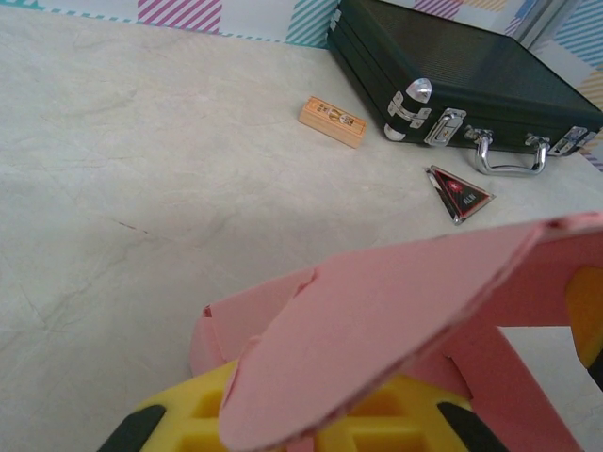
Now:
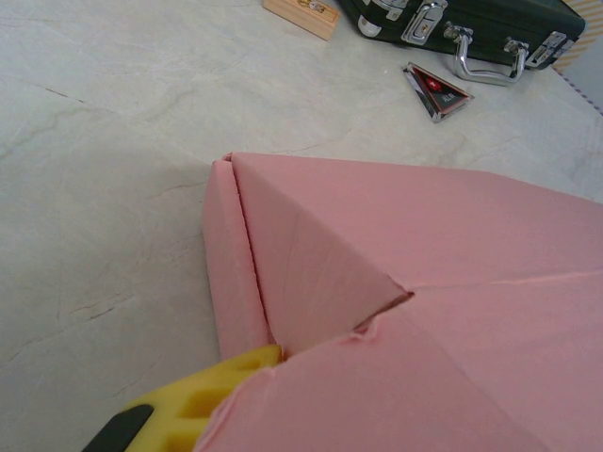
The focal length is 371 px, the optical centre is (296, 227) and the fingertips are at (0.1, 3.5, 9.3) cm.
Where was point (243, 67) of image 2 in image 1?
[279, 184]
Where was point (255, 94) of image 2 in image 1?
[290, 211]
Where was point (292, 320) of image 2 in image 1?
out of view
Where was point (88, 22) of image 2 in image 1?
[153, 155]
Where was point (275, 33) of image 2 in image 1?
[309, 146]
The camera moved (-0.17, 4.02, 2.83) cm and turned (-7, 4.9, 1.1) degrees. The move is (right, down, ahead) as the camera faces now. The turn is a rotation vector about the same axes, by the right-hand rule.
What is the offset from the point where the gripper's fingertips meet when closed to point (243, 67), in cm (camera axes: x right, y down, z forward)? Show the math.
In image 1: (279, 184)
Lens distortion: small
With the camera's turn undone = (279, 184) rotated by (7, -4.9, -1.1) degrees = (245, 137)
Shift in y = 137 − 67 = 70 px
Pixels from centre = 137 − 227 = -90 px
Depth = (focal length × move down − pixels from centre × move ahead) ÷ shift = (371 × 4.02 − (-90) × 2.83) ÷ 70 = (1491.42 − (-254.7)) ÷ 70 = 1746.12 ÷ 70 = 24.9 cm
Right of the camera = (x − centre x) × depth ÷ focal length = (243 − 296) × 24.9 ÷ 371 = -3.6 cm
Down from the camera = (y − centre y) × depth ÷ focal length = (67 − 227) × 24.9 ÷ 371 = -10.7 cm
Offset = (right, down, depth) − fingertips = (-3.6, -10.7, 24.9) − (0.1, 3.5, 9.3) = (-3.7, -14.2, 15.6) cm
If I closed now, would that point be between the fingertips? no
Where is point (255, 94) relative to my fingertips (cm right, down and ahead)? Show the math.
In image 1: (290, 211)
Lens distortion: small
With the camera's turn undone = (290, 211) rotated by (7, -4.9, -1.1) degrees = (257, 165)
Shift in y = 165 − 94 = 71 px
Pixels from centre = 165 − 227 = -62 px
Depth = (focal length × move down − pixels from centre × move ahead) ÷ shift = (371 × 4.02 − (-62) × 2.83) ÷ 71 = (1491.42 − (-175.46)) ÷ 71 = 1666.88 ÷ 71 = 23.5 cm
Right of the camera = (x − centre x) × depth ÷ focal length = (255 − 296) × 23.5 ÷ 371 = -2.6 cm
Down from the camera = (y − centre y) × depth ÷ focal length = (94 − 227) × 23.5 ÷ 371 = -8.4 cm
Offset = (right, down, depth) − fingertips = (-2.6, -8.4, 23.5) − (0.1, 3.5, 9.3) = (-2.7, -11.9, 14.2) cm
If I closed now, would that point be between the fingertips? no
